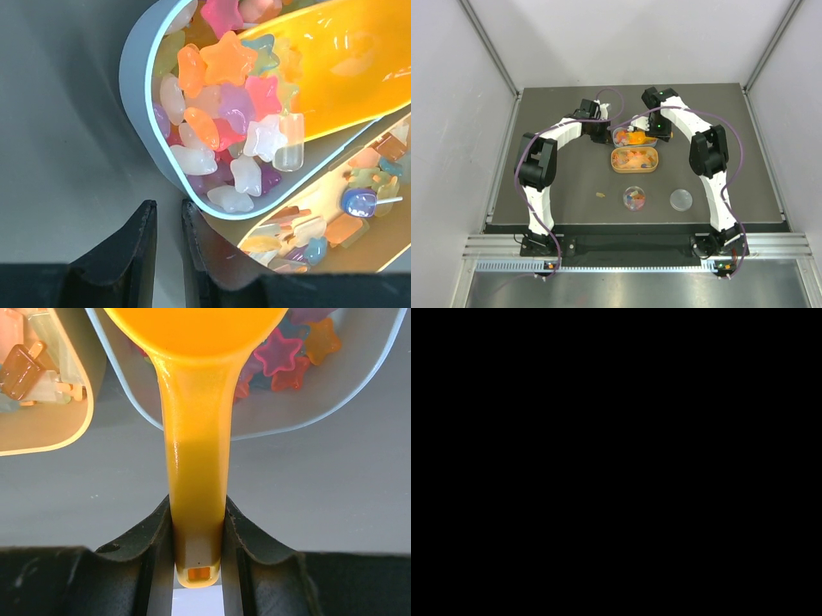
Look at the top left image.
**Whether the grey-blue tub at pixel (136, 70) is to the gripper's right. Reply YES or NO.**
NO

**Whether the candies at pixel (230, 87) is to the gripper's right. Reply YES or NO.**
YES

**Along the gripper's forward direction, how far do the fingertips have left to the candies at pixel (230, 87)? Measure in cm. Answer in a sentence.**
Depth-wise, along the approach, the candies at pixel (230, 87) lies in front of the fingers by 3.2 cm.

**Approach-axis distance from fingertips to the grey-blue tub at pixel (136, 70), please. Measure in cm. Answer in a sentence.**
Measured along the approach axis, the fingertips are short of the grey-blue tub at pixel (136, 70) by 2.2 cm.

